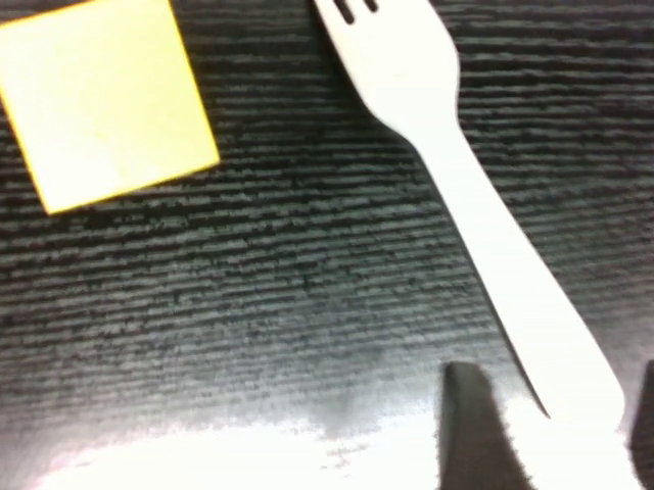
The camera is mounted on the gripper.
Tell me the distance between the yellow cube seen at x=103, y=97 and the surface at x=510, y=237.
Approximately 115 millimetres.
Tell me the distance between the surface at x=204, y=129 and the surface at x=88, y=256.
Approximately 56 millimetres.
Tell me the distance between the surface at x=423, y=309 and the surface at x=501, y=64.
Approximately 74 millimetres.
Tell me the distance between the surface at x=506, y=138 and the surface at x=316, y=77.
Approximately 58 millimetres.
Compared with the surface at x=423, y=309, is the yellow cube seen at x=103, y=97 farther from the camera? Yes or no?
No.
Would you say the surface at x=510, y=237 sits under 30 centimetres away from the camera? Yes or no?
Yes.
